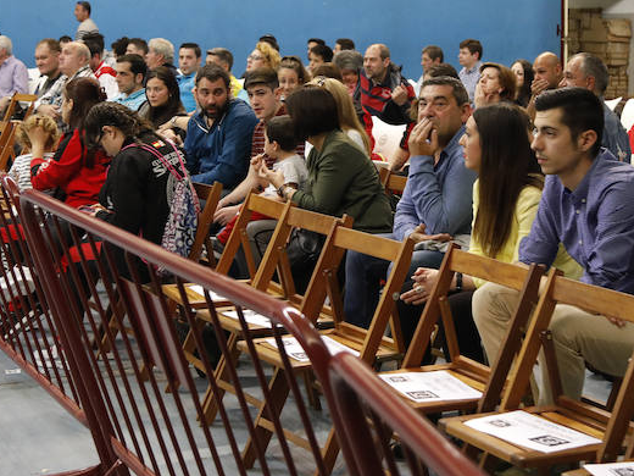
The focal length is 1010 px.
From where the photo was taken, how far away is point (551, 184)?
3.36 m

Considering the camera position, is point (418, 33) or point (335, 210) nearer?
point (335, 210)

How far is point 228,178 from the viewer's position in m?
5.75

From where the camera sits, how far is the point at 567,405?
2792 mm

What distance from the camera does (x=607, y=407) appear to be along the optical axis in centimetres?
292

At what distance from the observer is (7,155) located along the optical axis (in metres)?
7.24

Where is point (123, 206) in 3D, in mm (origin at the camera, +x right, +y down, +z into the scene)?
(-819, -132, 4299)

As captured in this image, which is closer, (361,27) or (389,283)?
(389,283)

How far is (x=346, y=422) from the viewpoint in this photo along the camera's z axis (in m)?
1.21

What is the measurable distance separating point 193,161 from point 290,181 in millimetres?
1245

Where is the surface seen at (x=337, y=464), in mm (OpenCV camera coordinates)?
(66, 739, 3317)

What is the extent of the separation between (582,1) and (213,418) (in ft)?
46.8

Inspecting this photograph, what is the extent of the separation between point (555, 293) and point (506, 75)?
3.48m

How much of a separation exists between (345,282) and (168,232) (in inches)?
33.2

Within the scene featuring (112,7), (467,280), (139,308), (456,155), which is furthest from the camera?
(112,7)

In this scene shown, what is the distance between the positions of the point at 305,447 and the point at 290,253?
1.22 metres

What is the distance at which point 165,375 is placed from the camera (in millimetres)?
2318

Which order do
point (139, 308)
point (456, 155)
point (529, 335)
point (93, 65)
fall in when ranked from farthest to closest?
1. point (93, 65)
2. point (456, 155)
3. point (529, 335)
4. point (139, 308)

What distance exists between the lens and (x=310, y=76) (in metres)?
8.18

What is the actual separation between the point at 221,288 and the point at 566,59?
1527 centimetres

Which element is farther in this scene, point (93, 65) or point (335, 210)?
point (93, 65)

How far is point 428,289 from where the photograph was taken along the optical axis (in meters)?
3.32

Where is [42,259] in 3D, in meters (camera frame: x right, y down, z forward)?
(-0.70, 0.05, 2.60)
